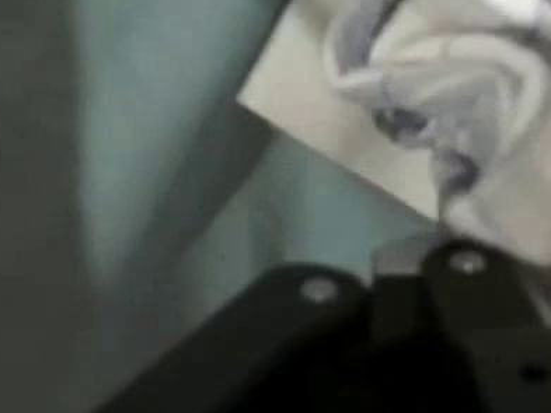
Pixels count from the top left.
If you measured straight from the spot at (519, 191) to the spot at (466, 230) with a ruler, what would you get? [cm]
They're about 0.9 cm apart.
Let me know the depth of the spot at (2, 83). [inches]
I'd say 7.5 in.
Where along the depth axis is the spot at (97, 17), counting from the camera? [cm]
Roughly 19.6 cm from the viewpoint.
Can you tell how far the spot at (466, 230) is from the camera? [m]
It's roughly 0.138 m from the lens.
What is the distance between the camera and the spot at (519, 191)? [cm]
The depth is 13.6 cm.
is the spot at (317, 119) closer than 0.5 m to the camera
yes
